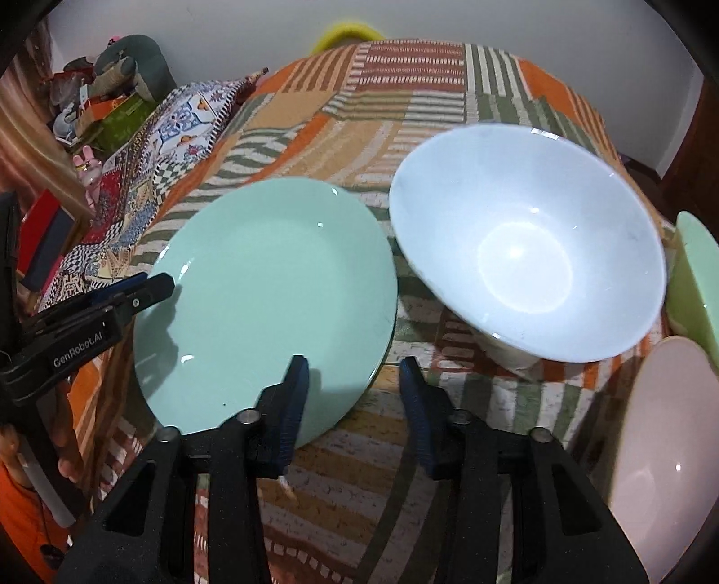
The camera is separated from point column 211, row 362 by 14.8 cm.
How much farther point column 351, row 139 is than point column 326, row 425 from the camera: 15.8 cm.
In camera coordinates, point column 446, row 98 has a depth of 30.0 cm.
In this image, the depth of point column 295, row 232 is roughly 17.5 cm.
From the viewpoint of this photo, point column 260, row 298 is 16.1 cm away.
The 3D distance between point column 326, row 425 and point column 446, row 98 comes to 41.1 cm.
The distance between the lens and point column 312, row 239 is 16.9 cm.
